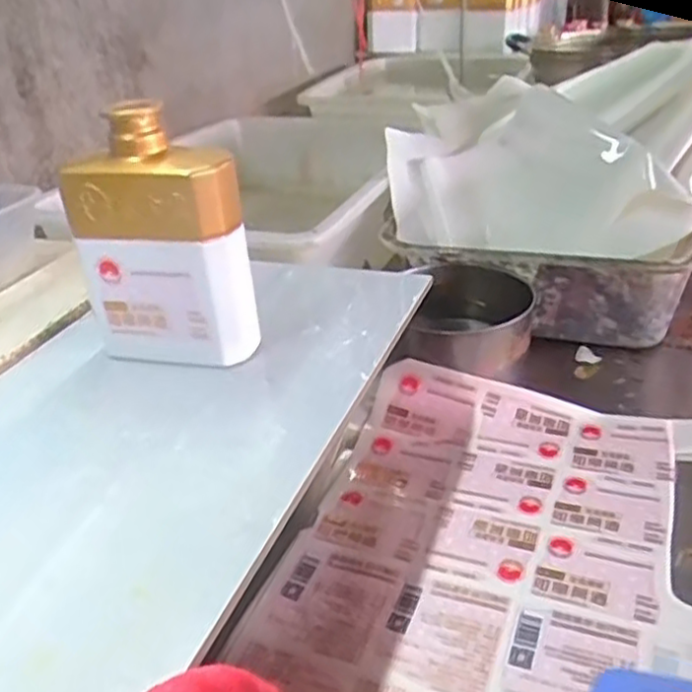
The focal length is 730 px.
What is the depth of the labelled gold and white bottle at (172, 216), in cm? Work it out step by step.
Edge pixels: (135, 99), (175, 363)
Real size ~ 17.5 cm
Size in the image = sqrt((175 - 135)**2 + (363 - 99)**2) = 267 px
Depth = focal length * real size / size in the image = 730 * 17.5 / 267 = 47.8 cm
